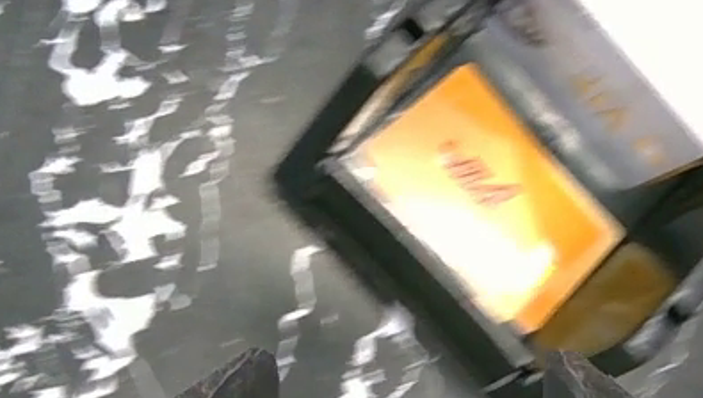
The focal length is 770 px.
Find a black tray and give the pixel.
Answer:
[314,178]

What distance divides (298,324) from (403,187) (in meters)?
0.064

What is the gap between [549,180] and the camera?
293 millimetres

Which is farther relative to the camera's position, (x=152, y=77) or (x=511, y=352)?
(x=152, y=77)

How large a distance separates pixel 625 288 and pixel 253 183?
0.139 meters

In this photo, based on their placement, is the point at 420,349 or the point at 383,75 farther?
the point at 420,349

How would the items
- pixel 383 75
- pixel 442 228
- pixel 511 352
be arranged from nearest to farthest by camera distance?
pixel 383 75 → pixel 511 352 → pixel 442 228

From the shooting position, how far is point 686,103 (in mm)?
247

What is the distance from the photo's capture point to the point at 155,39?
29.4cm

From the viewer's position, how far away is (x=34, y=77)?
29.1cm

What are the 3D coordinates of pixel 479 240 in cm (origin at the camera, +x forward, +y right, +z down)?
(29.0, 4.9, 1.6)

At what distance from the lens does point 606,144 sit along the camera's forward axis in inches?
11.29

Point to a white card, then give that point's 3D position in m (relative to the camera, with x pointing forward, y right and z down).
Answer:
(687,18), at (0.249, 0.111, -0.060)

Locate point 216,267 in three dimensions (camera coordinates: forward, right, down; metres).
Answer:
(0.289, -0.048, 0.026)

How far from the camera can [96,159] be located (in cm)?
29.0

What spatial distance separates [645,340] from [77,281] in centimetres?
19.6

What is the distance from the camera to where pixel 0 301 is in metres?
0.284

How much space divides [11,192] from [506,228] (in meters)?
0.178

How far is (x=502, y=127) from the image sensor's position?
0.293 m

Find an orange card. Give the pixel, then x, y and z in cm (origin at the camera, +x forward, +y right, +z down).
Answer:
(474, 185), at (29.1, 4.7, -0.5)
